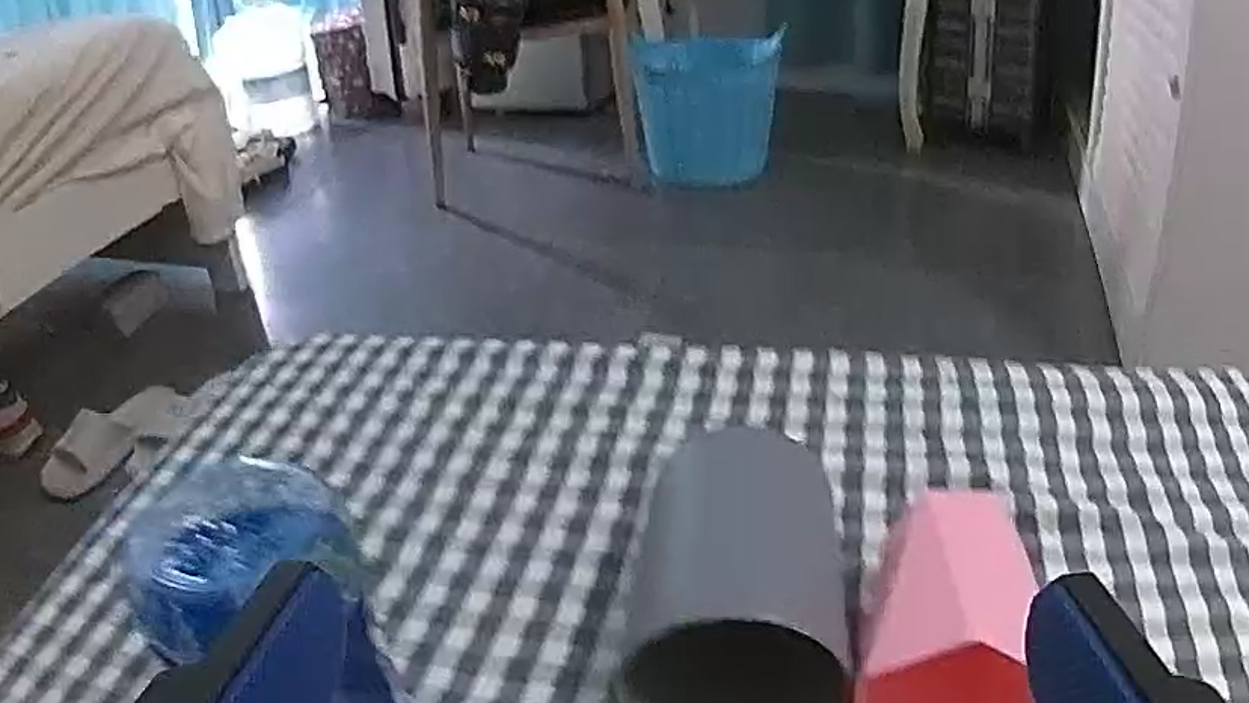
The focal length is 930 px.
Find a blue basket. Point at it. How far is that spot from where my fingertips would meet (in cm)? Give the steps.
Where the fingertips would meet: pixel (697, 575), depth ≈ 12.9 cm
Blue basket: pixel (702, 97), depth ≈ 200.1 cm
Ahead = object depth - fingertip depth = 200.1 - 12.9 = 187.2 cm
Right of the fingertips ≈ 2.6 cm
Down from the fingertips ≈ -52.3 cm
Total distance = √(ahead² + right² + down²) = √(187.2² + 2.6² + (-52.3)²) = 194.4 cm
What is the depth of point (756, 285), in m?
1.70
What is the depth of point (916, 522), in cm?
30.6
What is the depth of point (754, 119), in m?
2.06
